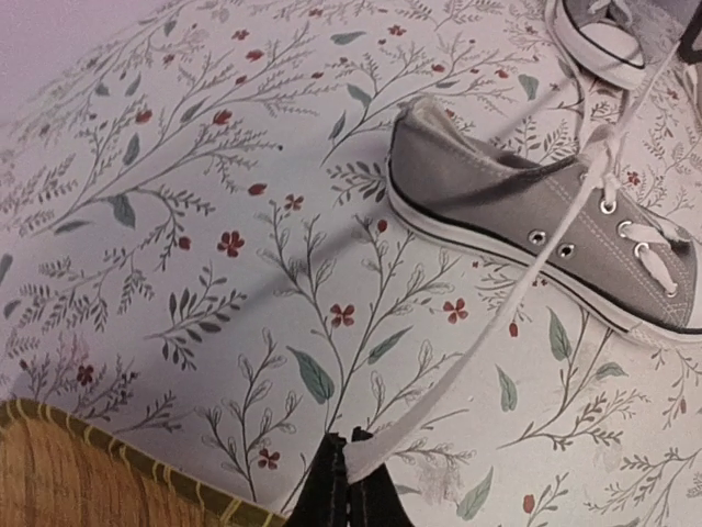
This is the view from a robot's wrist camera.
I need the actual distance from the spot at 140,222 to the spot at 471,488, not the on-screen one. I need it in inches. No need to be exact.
It comes to 10 in.
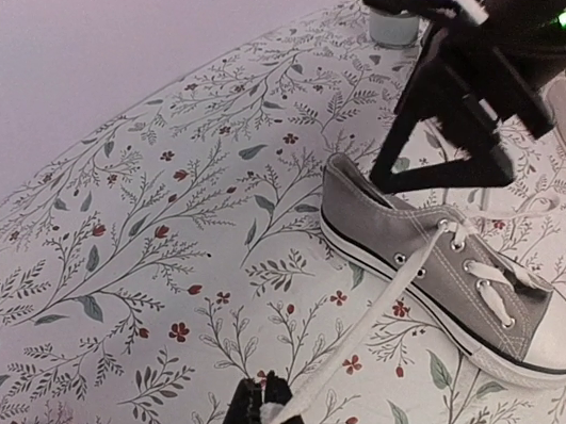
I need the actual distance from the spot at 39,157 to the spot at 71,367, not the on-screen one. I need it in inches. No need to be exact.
It comes to 12 in.
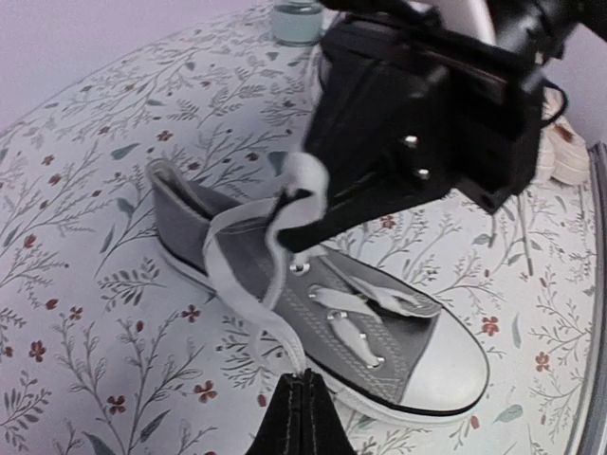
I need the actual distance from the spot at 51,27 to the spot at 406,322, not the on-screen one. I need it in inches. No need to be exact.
It comes to 20 in.
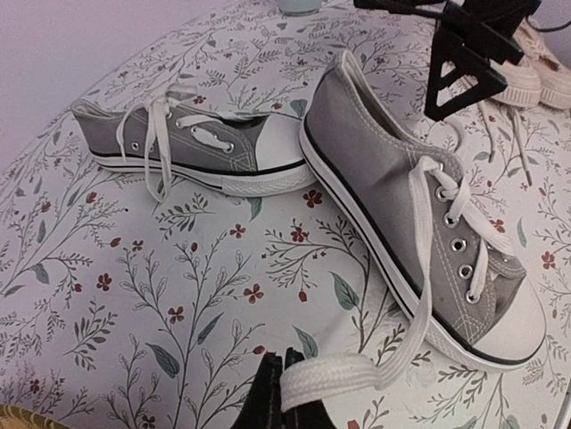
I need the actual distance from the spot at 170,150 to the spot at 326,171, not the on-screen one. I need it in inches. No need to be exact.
It comes to 5 in.
